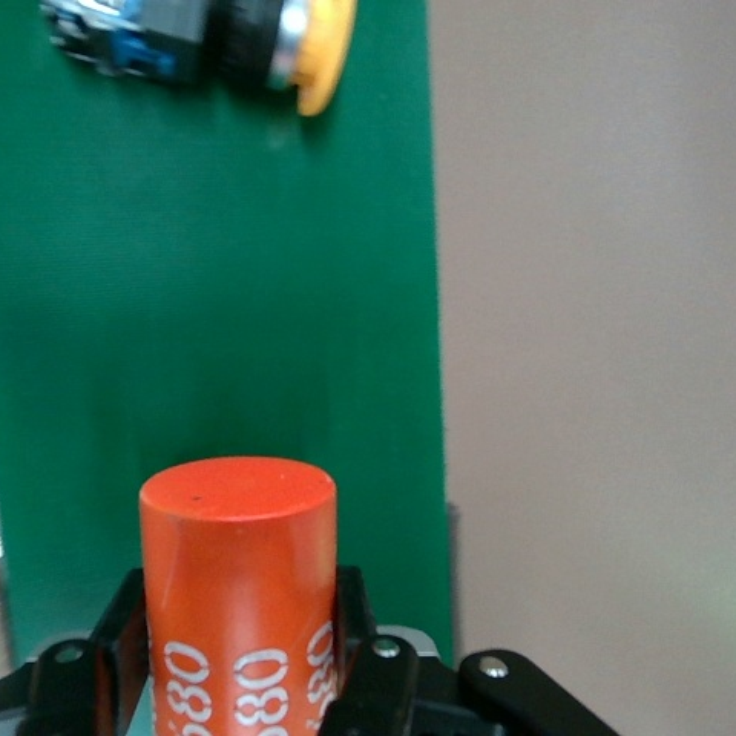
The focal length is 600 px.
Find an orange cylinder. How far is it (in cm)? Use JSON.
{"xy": [238, 529], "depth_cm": 11.7}
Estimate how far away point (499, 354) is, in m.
0.30
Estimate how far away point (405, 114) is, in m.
0.19
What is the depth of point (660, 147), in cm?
30.9
